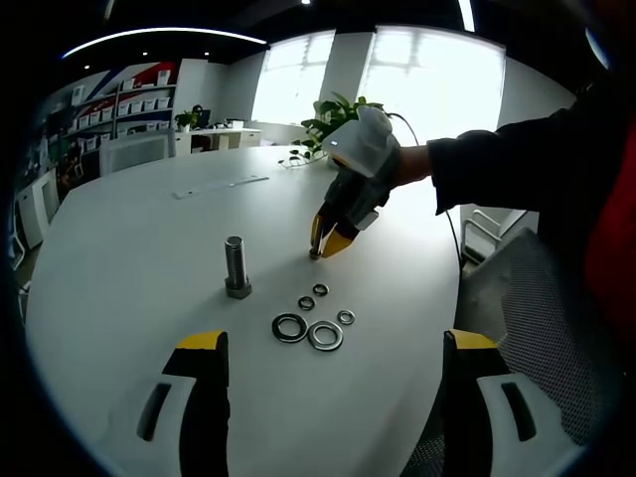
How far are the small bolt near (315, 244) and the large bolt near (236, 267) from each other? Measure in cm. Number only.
13.5

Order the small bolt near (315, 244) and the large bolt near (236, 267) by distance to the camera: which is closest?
large bolt

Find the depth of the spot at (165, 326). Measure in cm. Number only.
15.4

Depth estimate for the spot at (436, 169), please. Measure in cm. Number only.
24.4

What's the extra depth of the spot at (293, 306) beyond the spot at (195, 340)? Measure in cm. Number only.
15.3

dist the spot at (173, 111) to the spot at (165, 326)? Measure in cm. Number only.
433.8

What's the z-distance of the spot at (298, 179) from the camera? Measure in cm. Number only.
68.0

